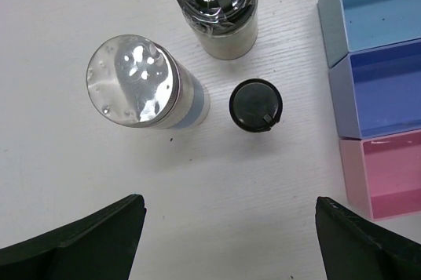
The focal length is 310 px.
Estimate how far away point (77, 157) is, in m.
0.35
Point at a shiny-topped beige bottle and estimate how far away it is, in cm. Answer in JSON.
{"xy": [220, 12], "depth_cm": 22.4}
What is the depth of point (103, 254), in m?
0.11
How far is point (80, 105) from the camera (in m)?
0.35
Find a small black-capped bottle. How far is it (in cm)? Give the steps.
Pixel: (256, 105)
Edge pixels: (229, 105), (282, 105)
Span in the image = 282 − 229 = 53 px
Real span ≈ 4.1 cm
Depth = focal length × real span ÷ span in the image = 310 × 4.1 ÷ 53 = 24.0 cm
